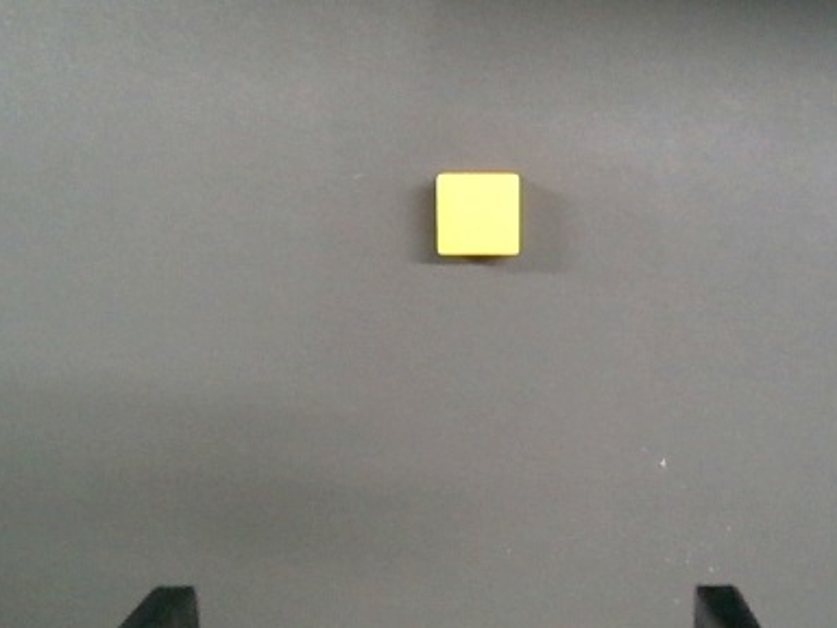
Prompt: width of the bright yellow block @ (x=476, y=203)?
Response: 5.1 centimetres

